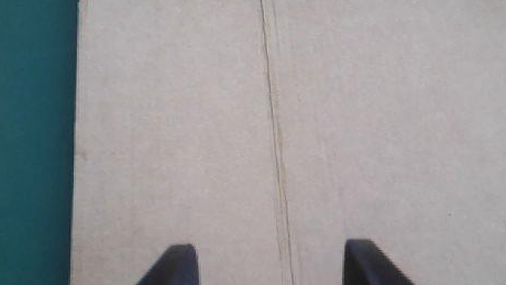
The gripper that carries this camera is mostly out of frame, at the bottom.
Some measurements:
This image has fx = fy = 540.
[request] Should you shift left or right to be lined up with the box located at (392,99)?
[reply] right
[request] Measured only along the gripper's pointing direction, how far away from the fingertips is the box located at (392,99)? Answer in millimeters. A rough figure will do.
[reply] 187
